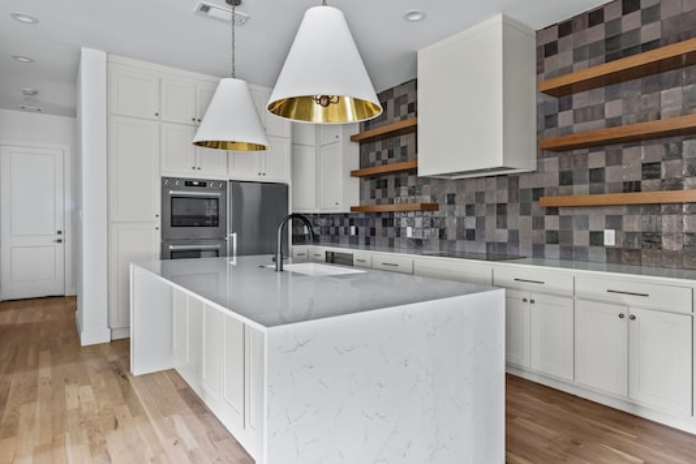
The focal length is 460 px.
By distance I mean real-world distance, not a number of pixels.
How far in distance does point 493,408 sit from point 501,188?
233 cm

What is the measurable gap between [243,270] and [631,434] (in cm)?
223

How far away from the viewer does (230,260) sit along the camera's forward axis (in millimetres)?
3200

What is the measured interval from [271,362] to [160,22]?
3.21 m

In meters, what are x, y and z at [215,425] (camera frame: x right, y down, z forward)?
(-0.70, 1.03, 2.53)

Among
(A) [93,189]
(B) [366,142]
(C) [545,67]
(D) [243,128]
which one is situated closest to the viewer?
(D) [243,128]

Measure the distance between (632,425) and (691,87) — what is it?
199 cm

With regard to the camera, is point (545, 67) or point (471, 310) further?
point (545, 67)

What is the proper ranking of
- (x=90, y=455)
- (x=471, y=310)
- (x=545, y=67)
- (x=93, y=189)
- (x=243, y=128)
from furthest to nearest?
1. (x=93, y=189)
2. (x=545, y=67)
3. (x=243, y=128)
4. (x=90, y=455)
5. (x=471, y=310)

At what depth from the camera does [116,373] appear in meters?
3.42

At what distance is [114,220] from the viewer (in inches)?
170

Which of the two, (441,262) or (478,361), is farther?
(441,262)

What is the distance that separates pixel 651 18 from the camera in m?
2.86

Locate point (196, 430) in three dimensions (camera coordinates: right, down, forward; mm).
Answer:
(-791, 1041, 2479)

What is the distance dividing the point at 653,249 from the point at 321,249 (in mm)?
3314

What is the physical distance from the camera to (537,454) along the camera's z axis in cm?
216

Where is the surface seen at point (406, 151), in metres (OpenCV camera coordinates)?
(0.63, -0.87, 4.96)

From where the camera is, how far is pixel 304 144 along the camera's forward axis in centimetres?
576

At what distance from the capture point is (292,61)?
74.4 inches

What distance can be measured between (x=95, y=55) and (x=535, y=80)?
3747 mm

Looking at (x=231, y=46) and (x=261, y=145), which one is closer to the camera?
(x=261, y=145)

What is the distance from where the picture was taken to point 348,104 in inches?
94.5

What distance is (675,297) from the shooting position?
2.30m
